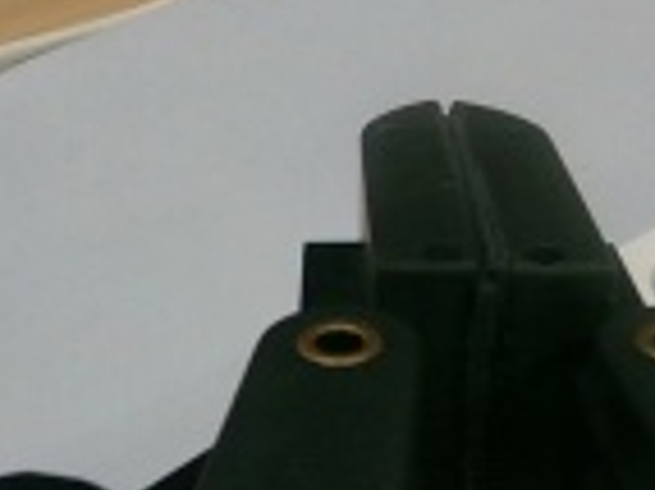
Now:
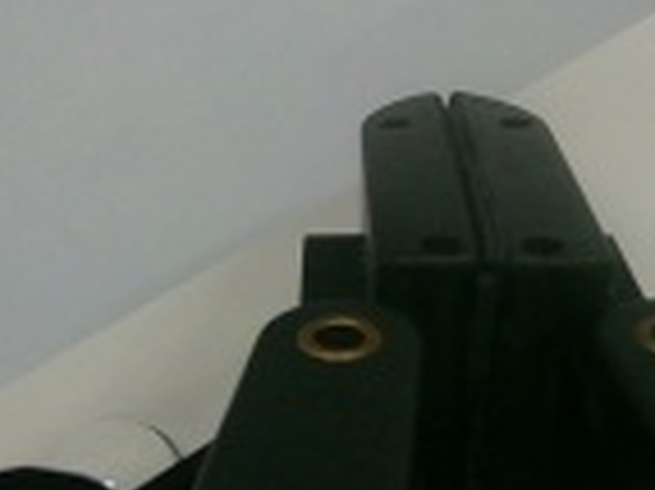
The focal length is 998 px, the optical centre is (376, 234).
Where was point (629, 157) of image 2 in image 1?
hidden
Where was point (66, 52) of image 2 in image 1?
[287, 247]
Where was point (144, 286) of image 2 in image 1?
hidden
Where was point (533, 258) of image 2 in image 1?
on the gripper
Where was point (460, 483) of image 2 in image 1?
on the gripper
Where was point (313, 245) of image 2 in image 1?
on the gripper
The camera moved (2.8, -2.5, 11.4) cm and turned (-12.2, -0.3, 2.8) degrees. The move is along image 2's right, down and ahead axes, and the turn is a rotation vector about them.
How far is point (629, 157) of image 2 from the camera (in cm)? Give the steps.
In image 1: hidden, so can't triangulate
Depth by eye ≈ 11.7 cm
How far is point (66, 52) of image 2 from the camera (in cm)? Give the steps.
In image 1: (287, 247)
Lens distortion: small
Corrected for the turn = (287, 247) rotated by (12.2, 0.3, -2.8) degrees = (286, 36)
Parallax in x = 286 − 66 = 220 px
Pixels from centre = 286 − 376 = -90 px
Depth = (focal length × move right − pixels from centre × move ahead) / parallax = (998 × 2.8 − (-90) × 11.4) / 220 = (2794.4 − (-1026)) / 220 = 3820.4 / 220 = 17.4 cm
